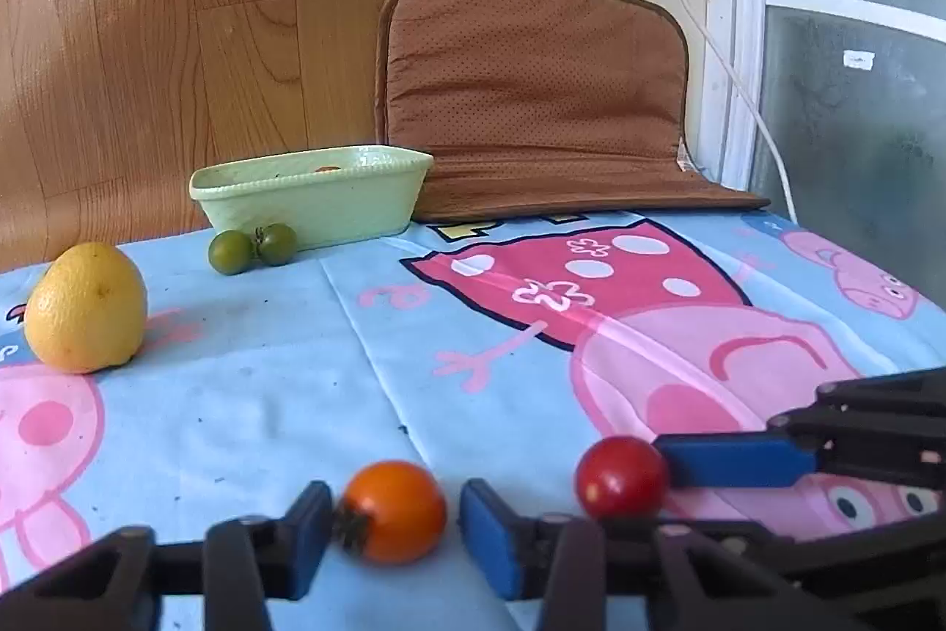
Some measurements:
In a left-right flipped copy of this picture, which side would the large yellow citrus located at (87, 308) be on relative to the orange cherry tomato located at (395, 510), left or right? right
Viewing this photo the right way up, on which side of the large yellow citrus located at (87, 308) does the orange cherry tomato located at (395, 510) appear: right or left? right
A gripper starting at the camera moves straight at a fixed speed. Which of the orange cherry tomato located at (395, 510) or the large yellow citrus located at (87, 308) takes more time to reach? the large yellow citrus
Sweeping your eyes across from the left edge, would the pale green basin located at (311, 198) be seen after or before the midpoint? before
